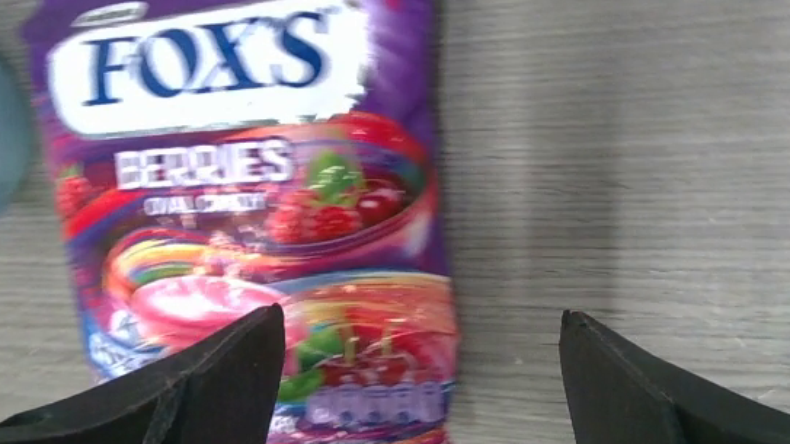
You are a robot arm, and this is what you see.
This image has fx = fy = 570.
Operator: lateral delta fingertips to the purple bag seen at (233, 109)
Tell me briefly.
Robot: That's 0.049 metres to the left.
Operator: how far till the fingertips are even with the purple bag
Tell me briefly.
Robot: Still 0.045 metres.
